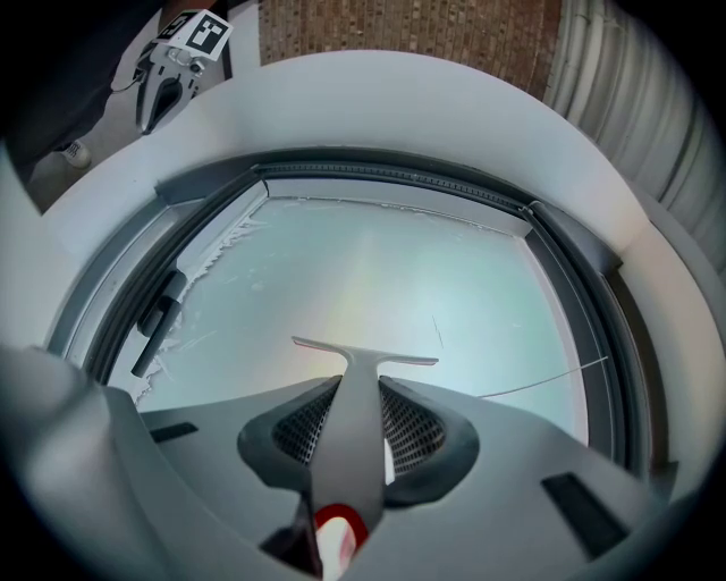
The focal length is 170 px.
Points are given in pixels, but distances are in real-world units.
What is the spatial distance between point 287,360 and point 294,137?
547mm

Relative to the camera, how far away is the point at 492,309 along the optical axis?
0.754ft

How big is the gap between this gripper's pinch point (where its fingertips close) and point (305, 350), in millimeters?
102

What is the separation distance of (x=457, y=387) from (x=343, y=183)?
458mm

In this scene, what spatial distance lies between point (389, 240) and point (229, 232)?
1.160ft

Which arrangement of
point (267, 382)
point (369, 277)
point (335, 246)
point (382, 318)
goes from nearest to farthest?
point (267, 382) < point (382, 318) < point (369, 277) < point (335, 246)

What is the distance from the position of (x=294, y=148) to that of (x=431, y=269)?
0.486 meters

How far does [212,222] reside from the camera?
0.271m

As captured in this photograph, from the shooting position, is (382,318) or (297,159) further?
(297,159)

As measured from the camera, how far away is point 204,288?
0.761ft

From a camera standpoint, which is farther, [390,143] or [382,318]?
[390,143]

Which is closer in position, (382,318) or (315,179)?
(382,318)

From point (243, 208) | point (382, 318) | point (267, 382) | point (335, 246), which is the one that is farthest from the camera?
point (243, 208)

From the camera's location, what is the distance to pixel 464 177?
33.7 cm

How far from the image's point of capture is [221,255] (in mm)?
279

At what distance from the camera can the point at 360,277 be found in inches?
10.14

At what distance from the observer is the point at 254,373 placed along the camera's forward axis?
0.548ft

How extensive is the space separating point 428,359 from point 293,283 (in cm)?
20.9

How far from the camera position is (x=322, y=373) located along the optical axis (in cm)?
17.3

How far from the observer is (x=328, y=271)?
0.263 meters

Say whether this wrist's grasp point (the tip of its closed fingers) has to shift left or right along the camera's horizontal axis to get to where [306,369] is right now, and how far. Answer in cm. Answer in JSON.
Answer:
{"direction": "left", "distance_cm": 5.3}

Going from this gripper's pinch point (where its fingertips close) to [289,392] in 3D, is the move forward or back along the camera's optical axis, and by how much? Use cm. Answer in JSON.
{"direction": "back", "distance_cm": 2.3}

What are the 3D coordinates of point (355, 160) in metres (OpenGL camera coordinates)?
(-0.013, 0.324, -0.362)

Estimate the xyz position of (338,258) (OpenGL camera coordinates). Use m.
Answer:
(-0.038, 0.055, -0.282)

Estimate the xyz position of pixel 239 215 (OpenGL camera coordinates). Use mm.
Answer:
(-291, 183, -340)

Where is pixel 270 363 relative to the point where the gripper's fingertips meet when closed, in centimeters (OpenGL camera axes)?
(-9.8, -3.1, -7.0)

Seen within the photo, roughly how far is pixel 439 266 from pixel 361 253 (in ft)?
0.454
